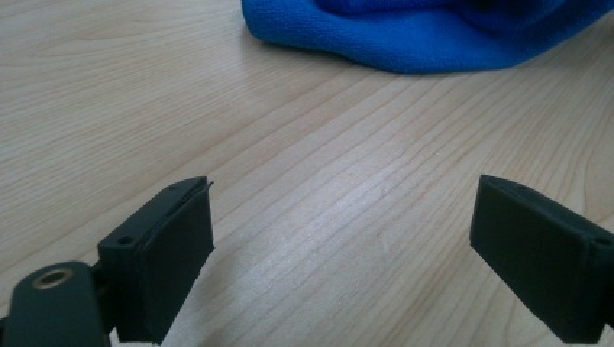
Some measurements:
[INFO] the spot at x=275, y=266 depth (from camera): 4.5 inches.
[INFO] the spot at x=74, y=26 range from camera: 6.7 inches.
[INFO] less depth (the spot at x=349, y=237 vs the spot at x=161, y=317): The spot at x=161, y=317.
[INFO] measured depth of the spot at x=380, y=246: 4.8 inches.
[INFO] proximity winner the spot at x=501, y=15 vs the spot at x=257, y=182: The spot at x=257, y=182.
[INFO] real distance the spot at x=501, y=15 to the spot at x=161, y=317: 8.7 inches.
